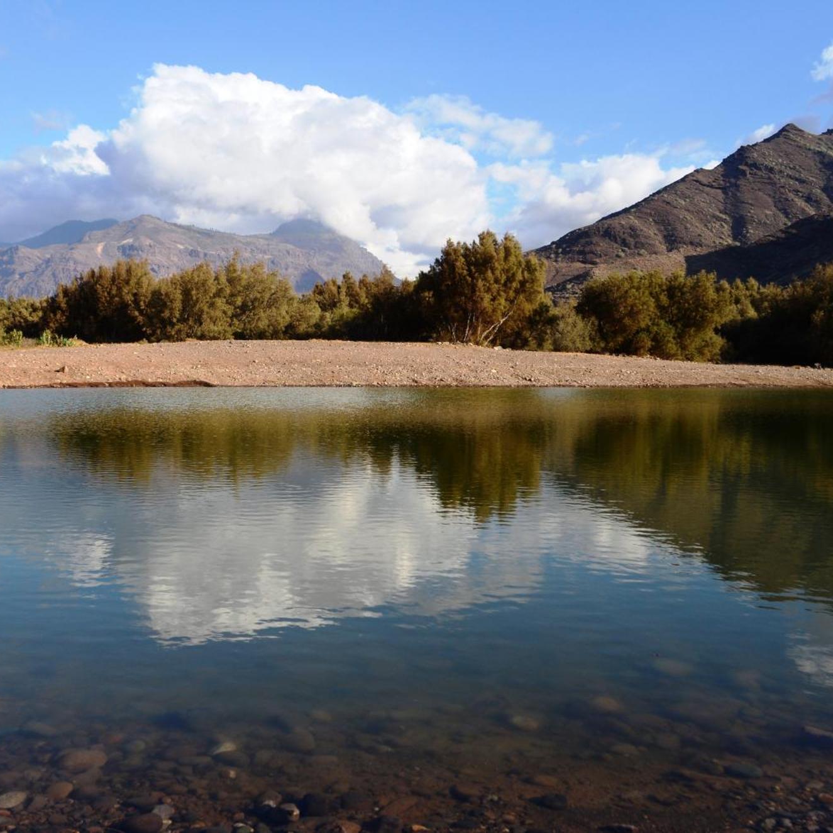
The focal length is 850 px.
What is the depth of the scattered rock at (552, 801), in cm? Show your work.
Opposite edges: (532, 801), (567, 801)
Actual size ≈ 19.8 cm
Size in pixels = 567 − 532 = 35 px
Distance = focal length × actual size / size in pixels = 850 × 19.8 / 35 = 480.9 cm
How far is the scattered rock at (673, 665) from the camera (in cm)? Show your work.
Opposite edges: (651, 664), (691, 670)
Actual size ≈ 31.8 cm
Size in pixels = √((691 − 651)² + (670 − 664)²) = 40 px
Distance = focal length × actual size / size in pixels = 850 × 31.8 / 40 = 675.8 cm
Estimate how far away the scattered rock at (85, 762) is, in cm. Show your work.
Opposite edges: (57, 762), (107, 758)
Actual size ≈ 30.8 cm
Size in pixels = √((107 − 57)² + (762 − 758)²) = 50 px
Distance = focal length × actual size / size in pixels = 850 × 30.8 / 50 = 523.6 cm
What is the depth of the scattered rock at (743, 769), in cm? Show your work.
Opposite edges: (723, 769), (763, 772)
Actual size ≈ 24.0 cm
Size in pixels = √((763 − 723)² + (772 − 769)²) = 40 px
Distance = focal length × actual size / size in pixels = 850 × 24.0 / 40 = 510.0 cm
